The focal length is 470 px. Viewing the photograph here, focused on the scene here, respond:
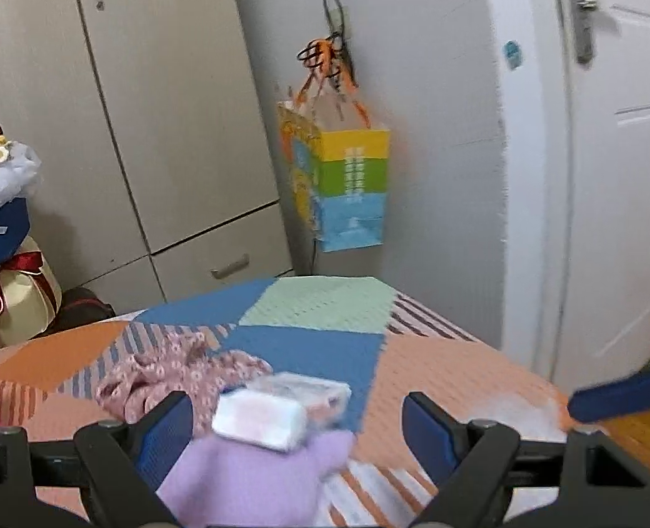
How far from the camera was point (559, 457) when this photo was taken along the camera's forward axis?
0.284 ft

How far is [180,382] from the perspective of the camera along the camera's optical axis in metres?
0.237

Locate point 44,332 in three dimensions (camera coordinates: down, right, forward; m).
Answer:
(0.110, -0.470, 0.678)

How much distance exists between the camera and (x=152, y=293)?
3.267 ft

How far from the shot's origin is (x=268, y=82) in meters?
1.010

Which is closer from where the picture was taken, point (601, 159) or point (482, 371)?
point (482, 371)

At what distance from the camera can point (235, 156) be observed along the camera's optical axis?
1.035 m

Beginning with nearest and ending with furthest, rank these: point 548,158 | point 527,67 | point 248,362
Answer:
point 248,362, point 527,67, point 548,158

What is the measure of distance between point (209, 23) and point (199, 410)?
92.9 centimetres

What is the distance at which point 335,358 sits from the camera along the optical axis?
318mm

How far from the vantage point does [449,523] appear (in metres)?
0.061

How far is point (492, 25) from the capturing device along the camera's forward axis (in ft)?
1.588

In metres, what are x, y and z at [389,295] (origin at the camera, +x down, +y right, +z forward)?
(0.026, 0.055, 0.395)

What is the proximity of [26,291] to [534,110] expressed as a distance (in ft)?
2.598

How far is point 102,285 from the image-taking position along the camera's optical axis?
3.004 feet

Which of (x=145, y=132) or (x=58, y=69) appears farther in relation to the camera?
(x=145, y=132)

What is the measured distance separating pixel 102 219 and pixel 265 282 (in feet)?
1.951

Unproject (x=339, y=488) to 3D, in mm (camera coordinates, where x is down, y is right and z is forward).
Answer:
(112, 8, 215)

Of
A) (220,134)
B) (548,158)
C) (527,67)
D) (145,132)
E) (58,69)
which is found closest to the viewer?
(527,67)

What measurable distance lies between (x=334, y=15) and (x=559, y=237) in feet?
1.688

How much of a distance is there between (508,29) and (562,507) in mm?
577

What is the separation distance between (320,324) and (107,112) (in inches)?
28.66

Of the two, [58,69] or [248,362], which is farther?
[58,69]
